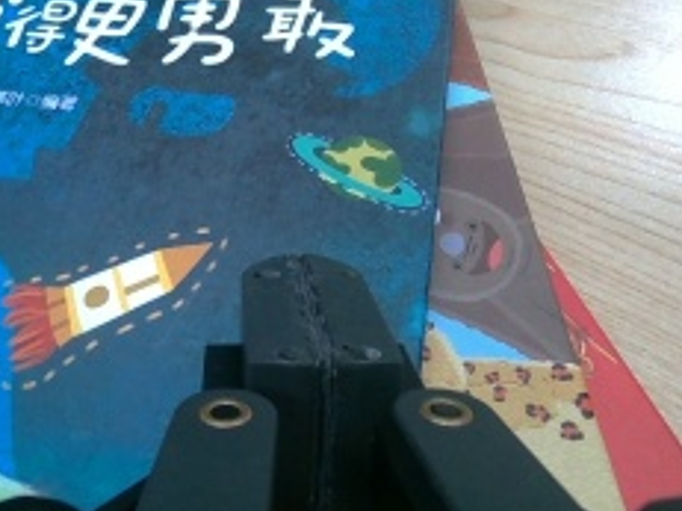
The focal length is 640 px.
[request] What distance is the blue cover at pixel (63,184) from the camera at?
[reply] 12.5 centimeters
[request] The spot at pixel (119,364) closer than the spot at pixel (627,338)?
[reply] Yes
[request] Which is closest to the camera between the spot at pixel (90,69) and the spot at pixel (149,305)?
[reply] The spot at pixel (149,305)
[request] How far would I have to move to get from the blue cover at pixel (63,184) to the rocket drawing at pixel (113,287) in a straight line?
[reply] 3.2 centimeters
